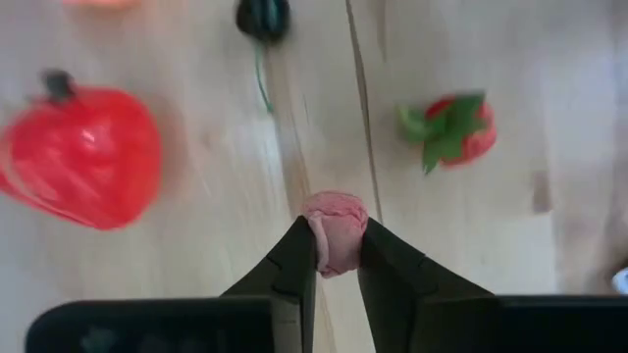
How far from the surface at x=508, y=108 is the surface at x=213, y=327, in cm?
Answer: The Euclidean distance from the surface at x=213, y=327 to the surface at x=508, y=108 measures 17.0cm.
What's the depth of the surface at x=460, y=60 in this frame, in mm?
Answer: In this image, the depth of the surface at x=460, y=60 is roughly 153mm.
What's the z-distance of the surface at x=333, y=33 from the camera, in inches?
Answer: The surface at x=333, y=33 is at a depth of 6.0in.
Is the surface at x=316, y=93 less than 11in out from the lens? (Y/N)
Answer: Y.
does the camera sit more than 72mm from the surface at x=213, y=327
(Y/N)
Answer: N.
